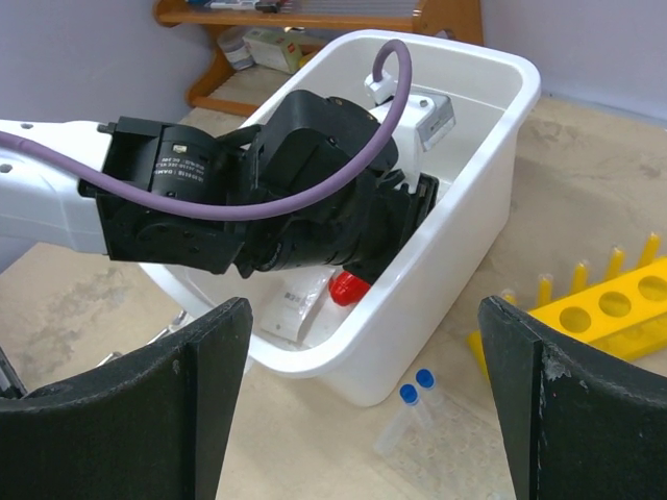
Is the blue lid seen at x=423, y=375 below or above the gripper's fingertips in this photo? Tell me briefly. The blue lid seen at x=423, y=375 appears below the gripper's fingertips in the photo.
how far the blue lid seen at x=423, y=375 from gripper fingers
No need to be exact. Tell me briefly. 215 millimetres.
